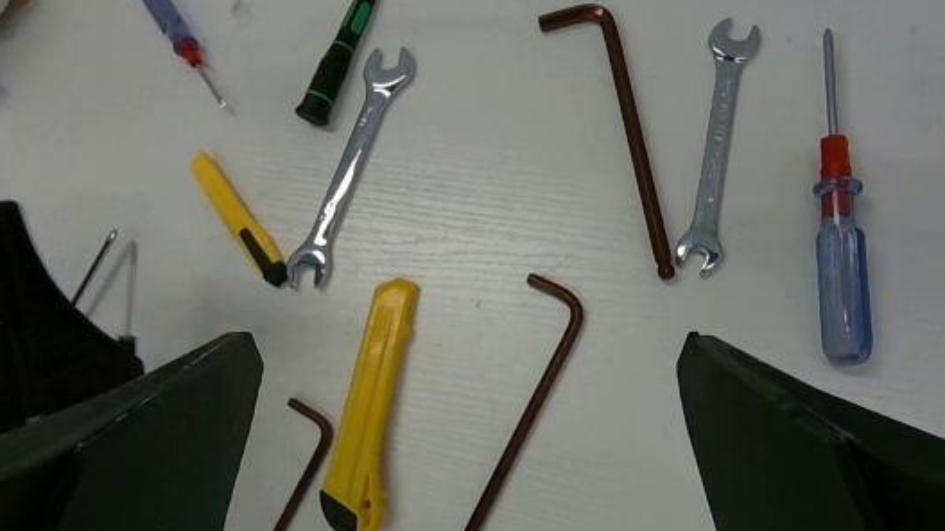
To close the horizontal gap between the yellow knife seen at (366, 406) and the gripper by moving only the yellow knife seen at (366, 406), should it be shifted left or right?
Answer:
right
Suppose the long hex key seen at (628, 128) is pushed on its right side, camera view. Does it slide toward the yellow knife seen at (366, 406)?
Answer:
yes
In the camera image, if the gripper moves a little to the right, is it moving away from or toward the big blue screwdriver seen at (843, 271)?
Answer:
toward
In a horizontally flipped copy of this photo, which side would the big blue screwdriver seen at (843, 271) be on compared with the long hex key seen at (628, 128), right or left?
Answer:
left
